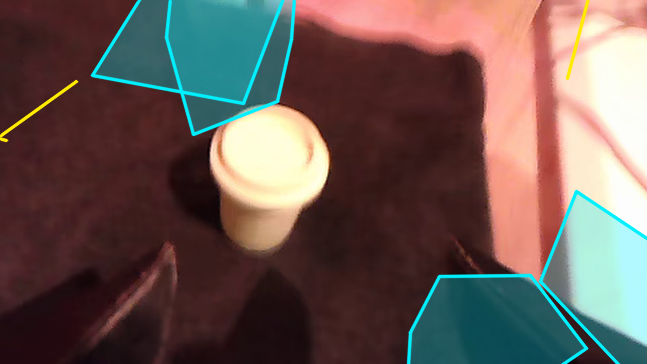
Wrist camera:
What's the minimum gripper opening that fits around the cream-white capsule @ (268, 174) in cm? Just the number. 3.4
